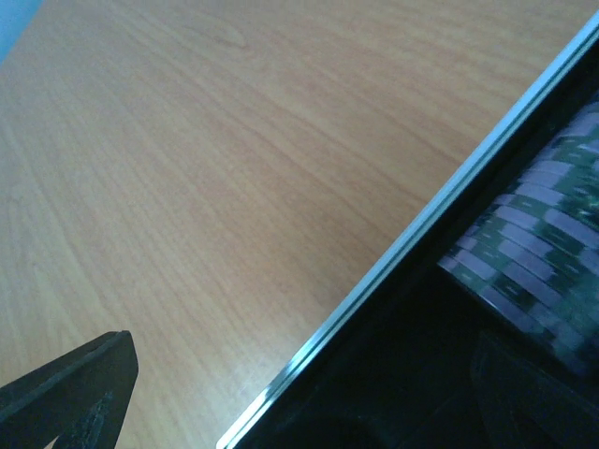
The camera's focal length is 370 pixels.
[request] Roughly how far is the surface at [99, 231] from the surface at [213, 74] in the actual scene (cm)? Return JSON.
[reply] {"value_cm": 12.0}
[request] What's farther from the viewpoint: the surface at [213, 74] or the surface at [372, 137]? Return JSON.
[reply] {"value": "surface at [213, 74]"}
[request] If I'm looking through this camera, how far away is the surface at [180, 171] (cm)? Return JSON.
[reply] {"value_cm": 20.5}
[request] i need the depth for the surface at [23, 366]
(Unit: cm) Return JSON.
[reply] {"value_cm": 22.8}
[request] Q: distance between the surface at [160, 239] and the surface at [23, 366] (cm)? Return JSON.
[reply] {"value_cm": 13.1}
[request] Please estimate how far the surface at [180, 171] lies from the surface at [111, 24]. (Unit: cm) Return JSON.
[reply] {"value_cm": 18.4}
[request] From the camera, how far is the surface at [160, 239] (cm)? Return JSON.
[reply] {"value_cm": 19.8}
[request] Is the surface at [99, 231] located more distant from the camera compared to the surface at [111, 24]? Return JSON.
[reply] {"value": false}
